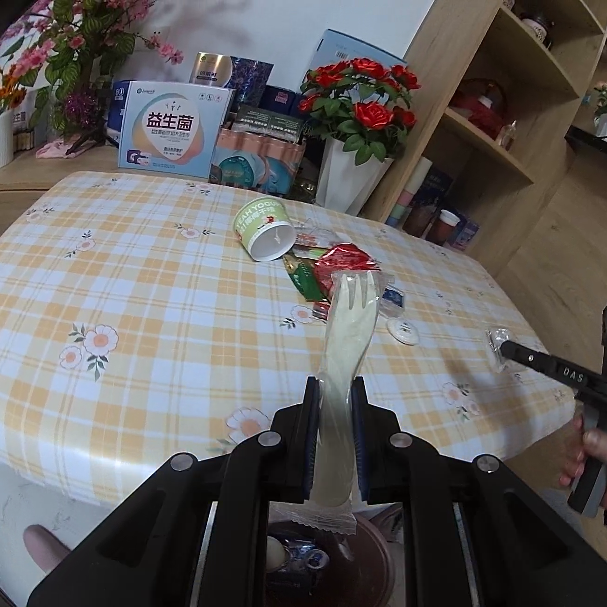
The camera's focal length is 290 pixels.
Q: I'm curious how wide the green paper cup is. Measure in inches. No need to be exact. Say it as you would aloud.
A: three inches
